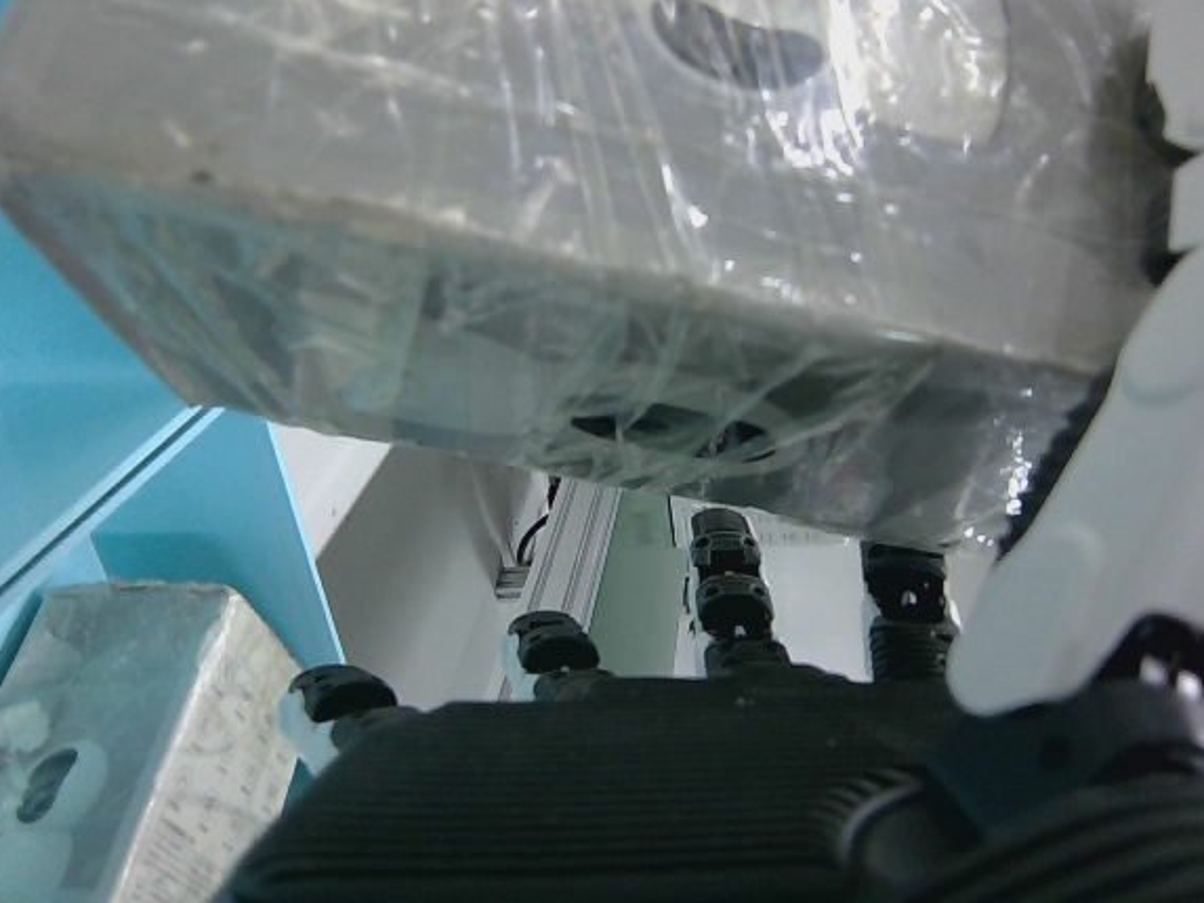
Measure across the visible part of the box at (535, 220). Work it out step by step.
Actual span ≈ 13.6 cm
Endpoints: (15, 220), (1146, 220)
Span in pixels = 1146 - 15 = 1131 px
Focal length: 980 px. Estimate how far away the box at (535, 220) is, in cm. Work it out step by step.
Depth = focal length * actual span / span in pixels = 980 * 13.6 / 1131 = 11.8 cm
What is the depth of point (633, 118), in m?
0.114
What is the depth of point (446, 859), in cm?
6.5
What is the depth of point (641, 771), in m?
0.073
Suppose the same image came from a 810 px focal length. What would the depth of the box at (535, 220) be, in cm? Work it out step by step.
Depth = focal length * actual span / span in pixels = 810 * 13.6 / 1131 = 9.7 cm
